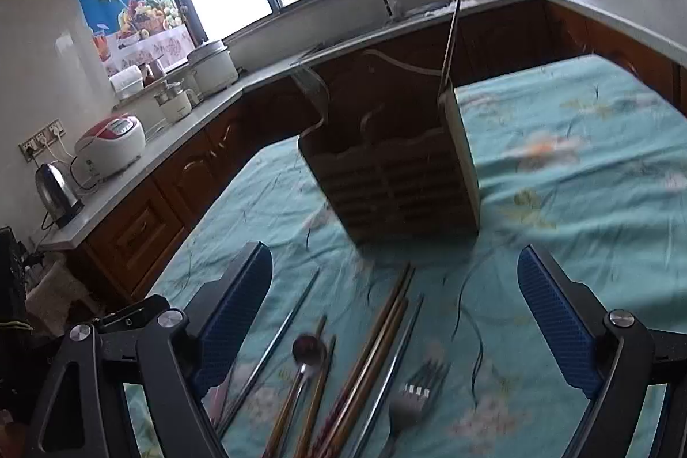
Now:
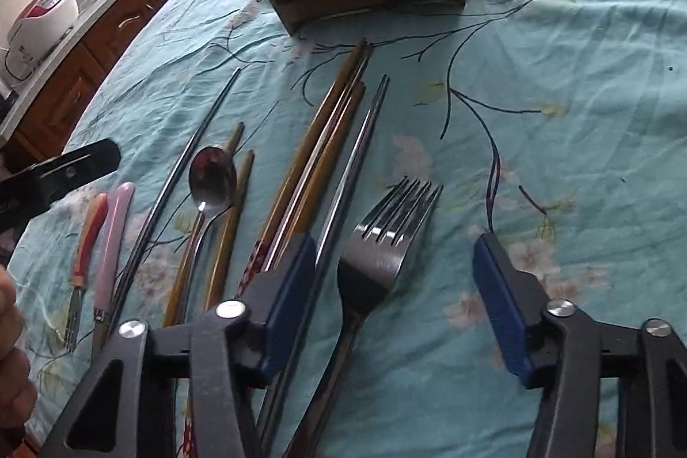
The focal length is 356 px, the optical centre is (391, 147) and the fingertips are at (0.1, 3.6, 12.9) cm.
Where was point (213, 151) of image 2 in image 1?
[310, 339]
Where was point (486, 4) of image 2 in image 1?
[492, 235]
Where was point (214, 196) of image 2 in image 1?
[311, 364]
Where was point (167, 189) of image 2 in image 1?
[270, 351]
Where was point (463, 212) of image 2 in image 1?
[460, 379]
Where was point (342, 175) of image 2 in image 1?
[393, 358]
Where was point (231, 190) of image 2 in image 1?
[323, 361]
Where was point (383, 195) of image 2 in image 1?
[416, 369]
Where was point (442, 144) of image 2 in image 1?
[452, 341]
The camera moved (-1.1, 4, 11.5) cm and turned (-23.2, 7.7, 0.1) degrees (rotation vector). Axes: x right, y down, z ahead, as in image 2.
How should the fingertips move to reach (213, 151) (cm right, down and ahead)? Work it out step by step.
In image 1: (310, 339)
Lens distortion: too large to triangulate
Estimated depth ~ 15.3 cm
Right of the camera ~ -8.4 cm
Down from the camera ~ 0.2 cm
From the fingertips = (right, down, depth) - fingertips = (-8.4, 0.2, 15.3) - (0.1, 3.6, 12.9) = (-8.5, -3.4, 2.4) cm
Between the fingers? no
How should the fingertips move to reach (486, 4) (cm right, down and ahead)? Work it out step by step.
In image 1: (492, 235)
Lens distortion: too large to triangulate
Estimated depth ~ 20.3 cm
Right of the camera ~ 5.9 cm
Down from the camera ~ -8.9 cm
From the fingertips = (right, down, depth) - fingertips = (5.9, -8.9, 20.3) - (0.1, 3.6, 12.9) = (5.8, -12.5, 7.4) cm
Between the fingers? no
